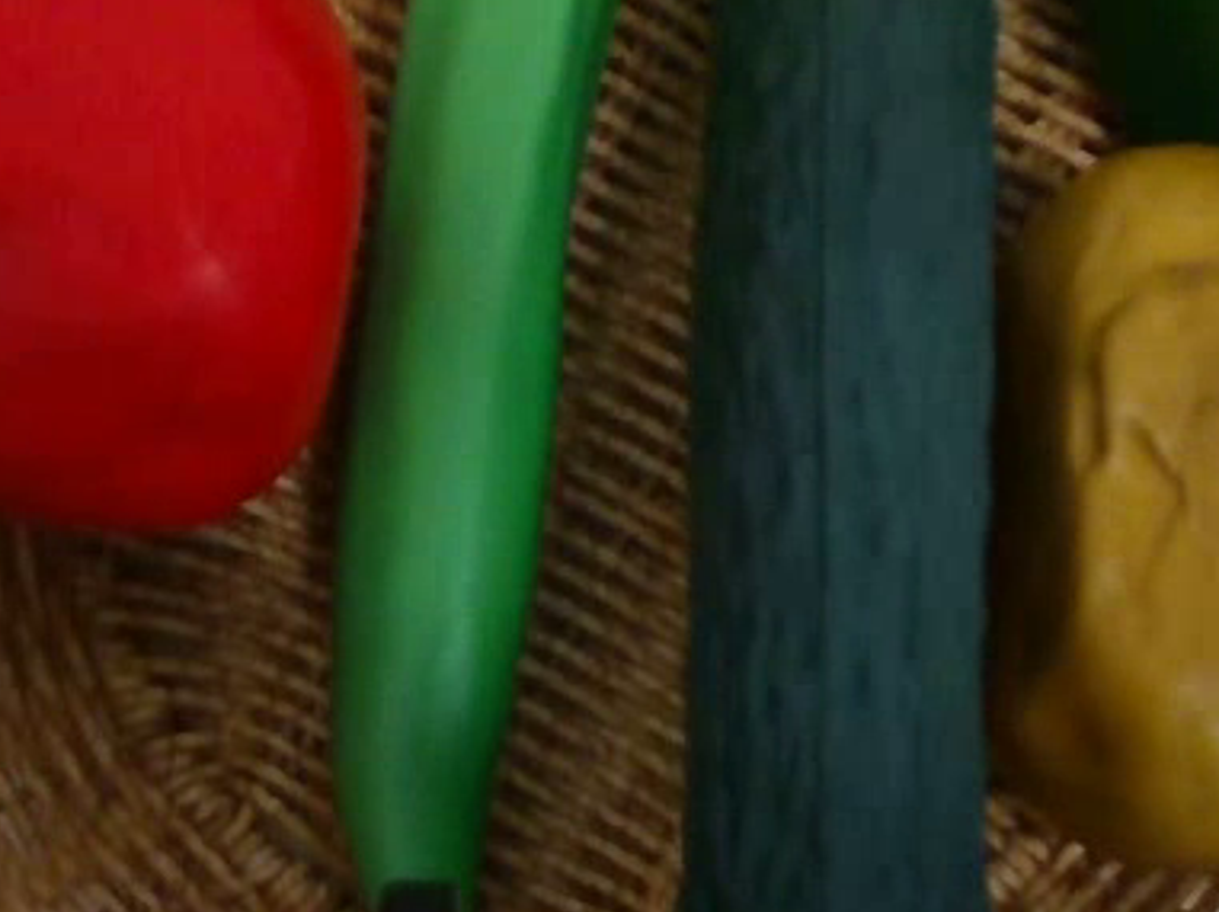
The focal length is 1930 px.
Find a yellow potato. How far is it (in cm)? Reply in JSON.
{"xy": [1207, 520], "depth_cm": 23.4}
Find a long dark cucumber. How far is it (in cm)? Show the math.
Pixel: (833, 587)
Opposite edges: (692, 592), (983, 592)
Span in the image = 983 − 692 = 291 px
Physical span ≈ 3.3 cm
Depth = focal length × physical span / span in the image = 1930 × 3.3 / 291 = 21.9 cm
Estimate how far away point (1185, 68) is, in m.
0.271
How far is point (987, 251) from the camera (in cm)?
24.1
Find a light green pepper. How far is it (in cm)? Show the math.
Pixel: (452, 427)
Opposite edges: (352, 402), (551, 431)
Span in the image = √((551 − 352)² + (431 − 402)²) = 201 px
Physical span ≈ 2.7 cm
Depth = focal length × physical span / span in the image = 1930 × 2.7 / 201 = 25.9 cm
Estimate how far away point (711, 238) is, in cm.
24.4
